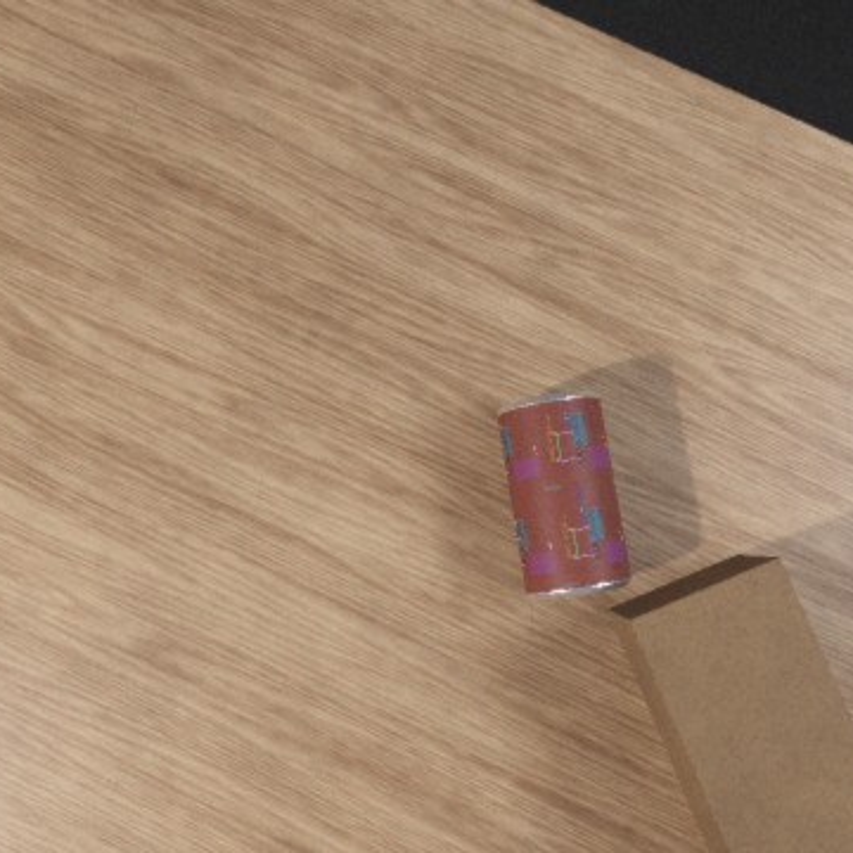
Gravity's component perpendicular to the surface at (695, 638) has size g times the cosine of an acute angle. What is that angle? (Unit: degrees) Roughly 0°.
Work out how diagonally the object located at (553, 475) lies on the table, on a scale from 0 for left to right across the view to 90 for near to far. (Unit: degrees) Roughly 81°.
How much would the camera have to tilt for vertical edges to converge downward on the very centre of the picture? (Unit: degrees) Roughly 7°.
